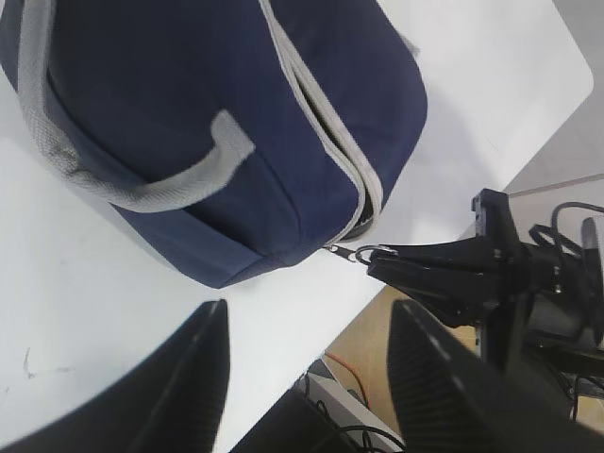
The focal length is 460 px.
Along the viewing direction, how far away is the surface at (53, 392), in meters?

Roughly 0.343 m

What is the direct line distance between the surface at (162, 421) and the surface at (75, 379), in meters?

Roughly 0.332 m

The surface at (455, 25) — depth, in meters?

Roughly 0.567 m

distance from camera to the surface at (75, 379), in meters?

Roughly 0.350 m

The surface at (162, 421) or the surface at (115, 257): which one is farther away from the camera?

The surface at (115, 257)

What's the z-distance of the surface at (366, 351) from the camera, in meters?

Roughly 1.290 m

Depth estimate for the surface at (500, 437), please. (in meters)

Roughly 0.064 m

